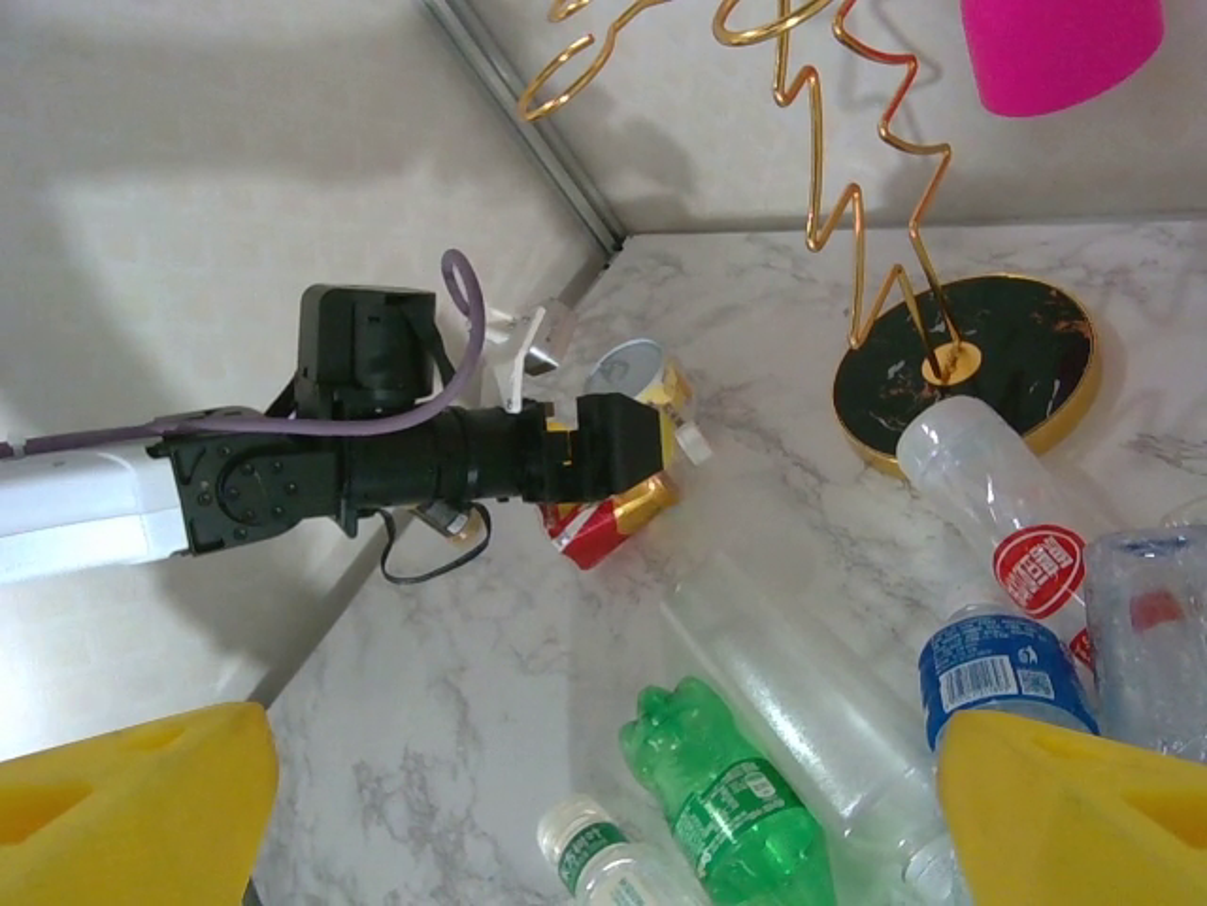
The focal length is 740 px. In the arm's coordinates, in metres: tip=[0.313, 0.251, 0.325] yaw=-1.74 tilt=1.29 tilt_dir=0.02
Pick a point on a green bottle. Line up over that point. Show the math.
Green bottle: at (744, 829)
Going straight down, the gripper lands: below the picture
Offset right in the picture ≈ -0.086 m
Offset up in the picture ≈ 0.080 m
Picture right, in the arm's axes = (cos(yaw), sin(yaw)) = (cos(-1.74), sin(-1.74)) = (-0.168, -0.986)
Picture up, in the arm's axes = (-sin(yaw), cos(yaw)) = (0.986, -0.168)
Move = offset right · picture right + offset up · picture up = -0.086 · (-0.168, -0.986) + 0.080 · (0.986, -0.168) = (0.093, 0.071) m
Target = tip + move = (0.313, 0.251) + (0.093, 0.071) = (0.406, 0.322) m
Length of the move = √(0.093² + 0.071²) = 0.117 m
Already lined up (within 0.02 m)? 0.117 ≥ 0.02, so no
